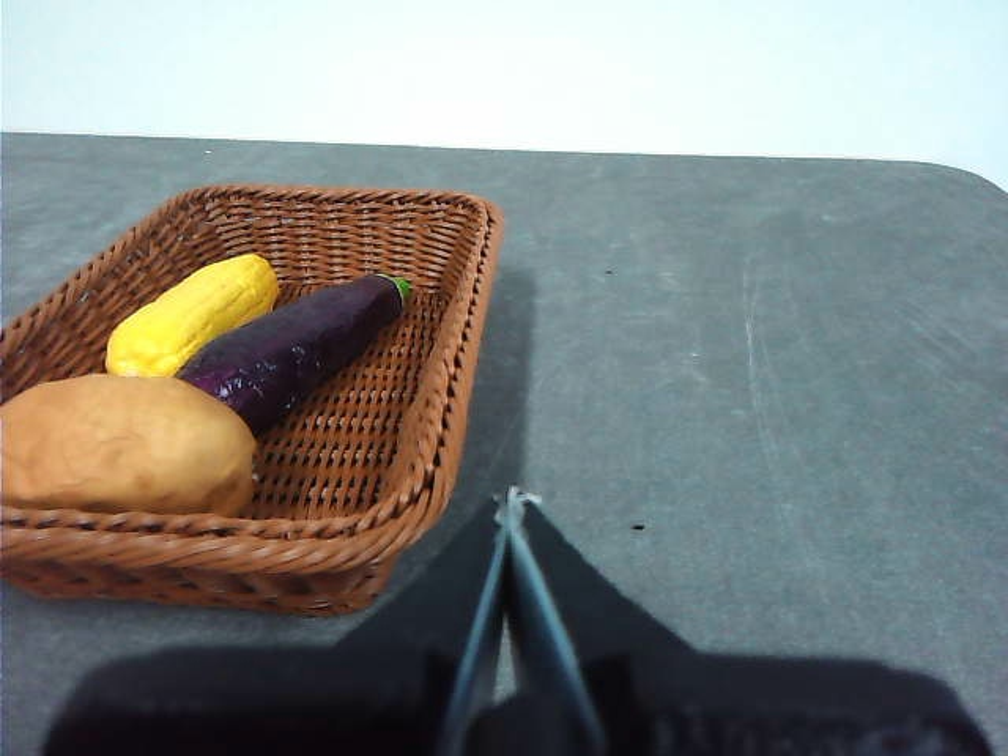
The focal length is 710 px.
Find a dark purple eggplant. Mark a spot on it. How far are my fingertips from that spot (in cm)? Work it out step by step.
Where the fingertips would meet: pixel (522, 546), depth ≈ 12.3 cm
Dark purple eggplant: pixel (295, 348), depth ≈ 31.0 cm
Forward = object depth - fingertip depth = 31.0 - 12.3 = 18.7 cm
Right of the fingertips ≈ -9.8 cm
Down from the fingertips ≈ -4.1 cm
Straight-line distance = √(forward² + right² + down²) = √(18.7² + (-9.8)² + (-4.1)²) = 21.5 cm
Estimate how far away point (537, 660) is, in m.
0.095
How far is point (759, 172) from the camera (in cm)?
67.7
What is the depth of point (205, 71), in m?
0.687
